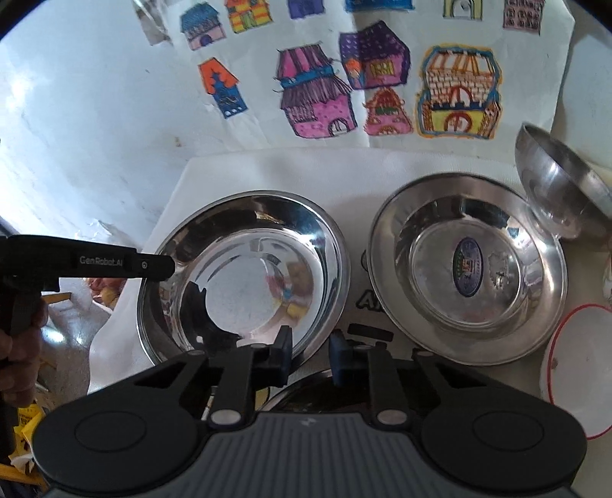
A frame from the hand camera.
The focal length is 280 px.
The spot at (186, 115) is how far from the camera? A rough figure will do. The camera is 30cm from the spot at (186, 115).
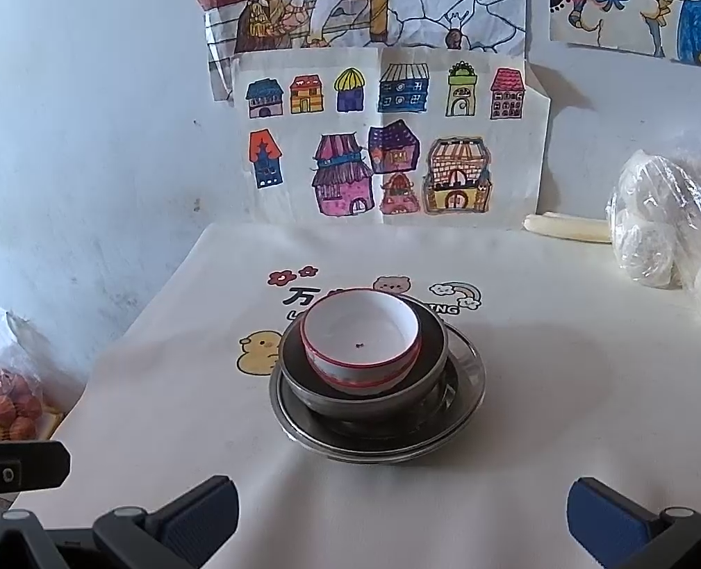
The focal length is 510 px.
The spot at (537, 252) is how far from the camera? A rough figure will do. The camera is 58cm from the spot at (537, 252).
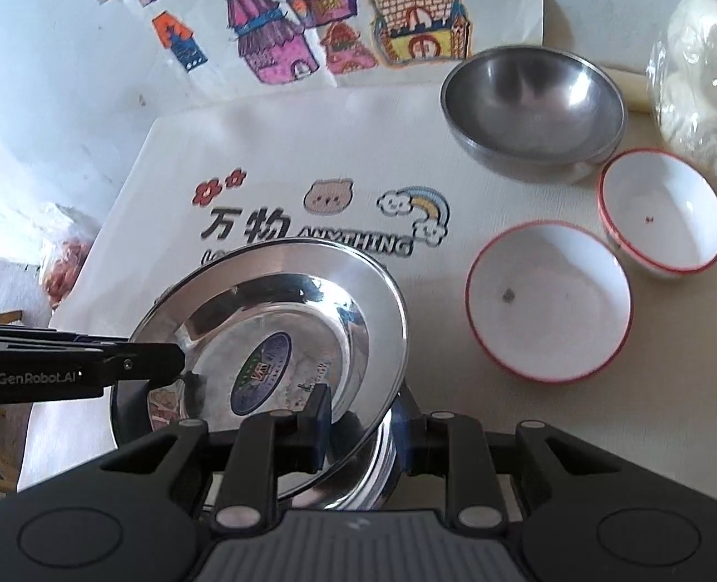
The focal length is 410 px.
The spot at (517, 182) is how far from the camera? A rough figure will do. The camera is 26cm from the spot at (517, 182).
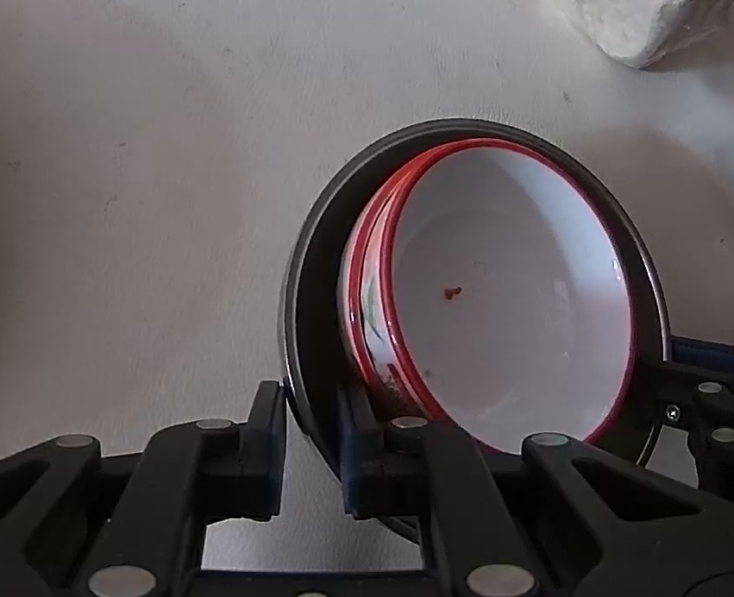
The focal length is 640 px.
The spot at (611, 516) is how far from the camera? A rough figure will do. The camera is 7cm from the spot at (611, 516).
